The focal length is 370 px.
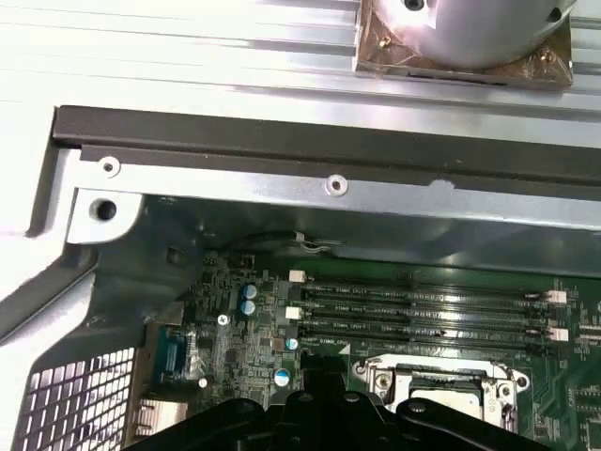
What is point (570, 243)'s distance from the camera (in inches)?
5.97

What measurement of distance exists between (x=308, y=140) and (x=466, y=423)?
87mm

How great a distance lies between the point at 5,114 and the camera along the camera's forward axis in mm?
81

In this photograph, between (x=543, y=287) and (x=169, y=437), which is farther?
(x=543, y=287)

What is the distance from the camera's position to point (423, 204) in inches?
3.22

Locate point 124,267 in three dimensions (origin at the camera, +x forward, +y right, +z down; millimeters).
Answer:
(108, -51, 11)

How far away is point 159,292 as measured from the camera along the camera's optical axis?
0.488 feet

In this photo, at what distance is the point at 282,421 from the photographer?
0.330ft

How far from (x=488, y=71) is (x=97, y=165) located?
0.282 metres

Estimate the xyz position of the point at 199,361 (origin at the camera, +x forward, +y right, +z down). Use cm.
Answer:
(21.9, -6.0, 7.8)

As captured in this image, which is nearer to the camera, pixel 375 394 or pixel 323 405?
pixel 323 405

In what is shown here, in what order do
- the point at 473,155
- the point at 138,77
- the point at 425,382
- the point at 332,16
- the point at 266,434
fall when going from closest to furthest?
the point at 473,155 < the point at 266,434 < the point at 425,382 < the point at 138,77 < the point at 332,16

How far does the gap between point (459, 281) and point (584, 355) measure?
0.085m

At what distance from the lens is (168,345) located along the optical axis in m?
0.212

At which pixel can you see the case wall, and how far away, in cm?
(329, 159), 8.3 cm

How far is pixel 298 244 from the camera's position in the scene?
8.09 inches

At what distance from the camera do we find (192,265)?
0.172 metres

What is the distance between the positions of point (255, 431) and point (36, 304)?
0.217ft
